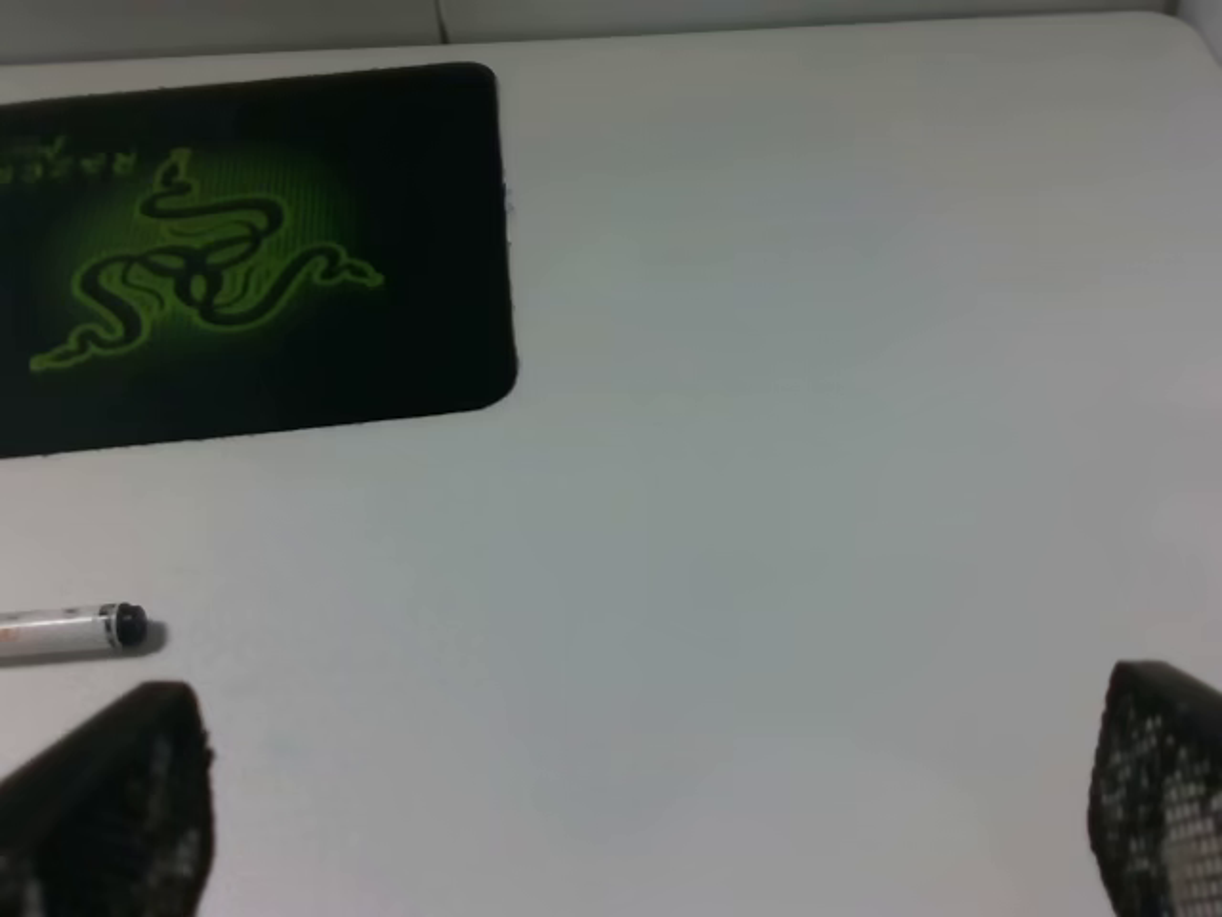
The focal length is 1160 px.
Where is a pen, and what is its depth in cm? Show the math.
Location: (79, 631)
Endpoints: (71, 609), (75, 656)
Apparent size = sqrt((75 - 71)**2 + (656 - 609)**2) = 47 px
Real size ~ 1.7 cm
Distance = focal length * real size / apparent size = 1160 * 1.7 / 47 = 42.0 cm
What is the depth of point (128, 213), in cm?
56.6
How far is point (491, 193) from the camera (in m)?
0.570
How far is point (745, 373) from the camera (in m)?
0.491
